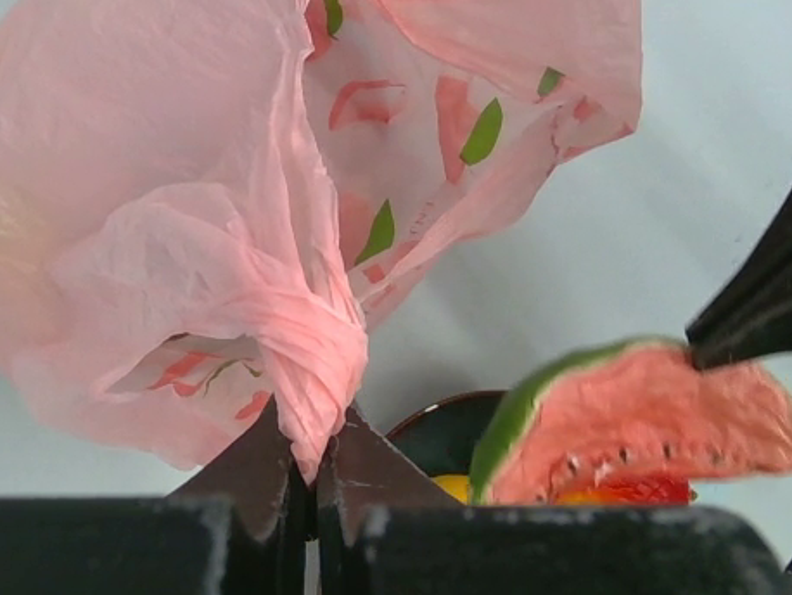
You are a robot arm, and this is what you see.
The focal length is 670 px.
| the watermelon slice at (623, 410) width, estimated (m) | 0.06 |
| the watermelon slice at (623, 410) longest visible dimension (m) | 0.13 |
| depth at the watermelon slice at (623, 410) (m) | 0.27 |
